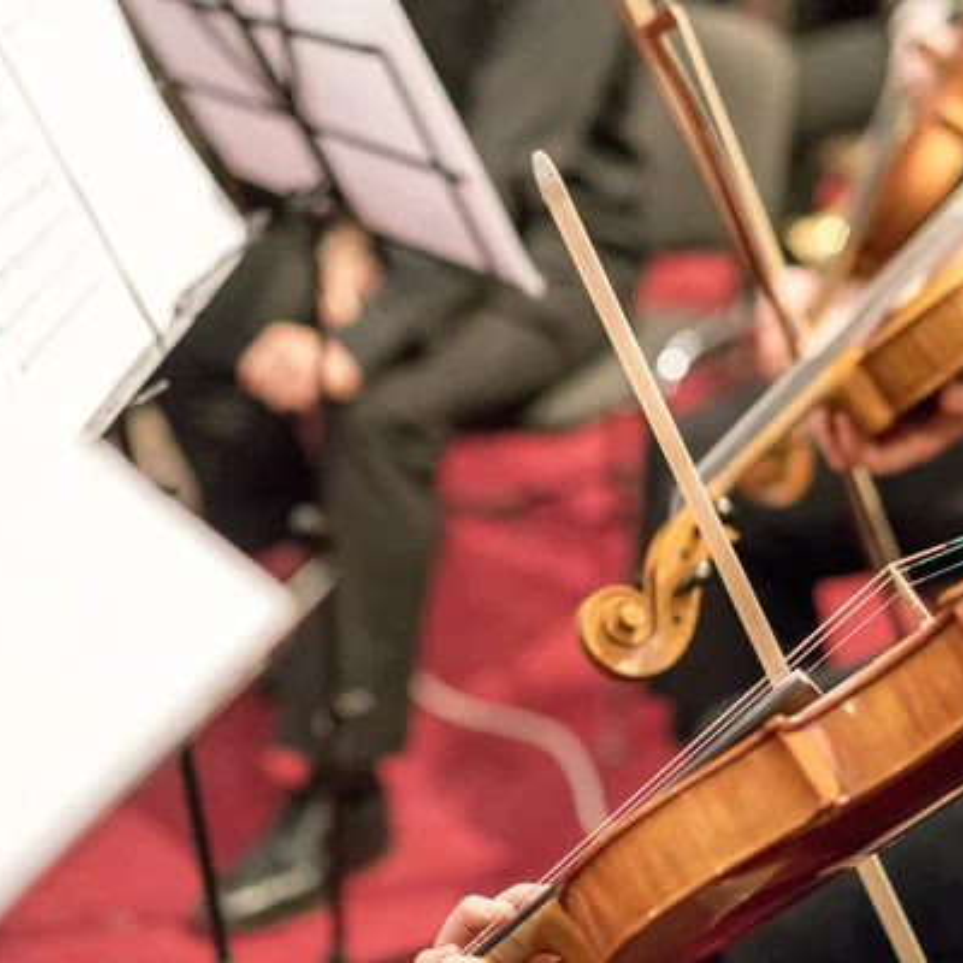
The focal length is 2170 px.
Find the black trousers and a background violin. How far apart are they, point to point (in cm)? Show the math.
Black trousers: pixel (357, 492), depth ≈ 194.4 cm
Background violin: pixel (954, 323), depth ≈ 133.7 cm
Difference in the image plane ≈ 45.5 cm
Depth difference = 194.4 - 133.7 = 60.7 cm
Distance = √(difference in the image plane² + depth difference²) = √(45.5² + 60.7²) = 75.9 cm
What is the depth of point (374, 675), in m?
1.925
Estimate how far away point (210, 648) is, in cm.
111.1
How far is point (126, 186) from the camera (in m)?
1.246
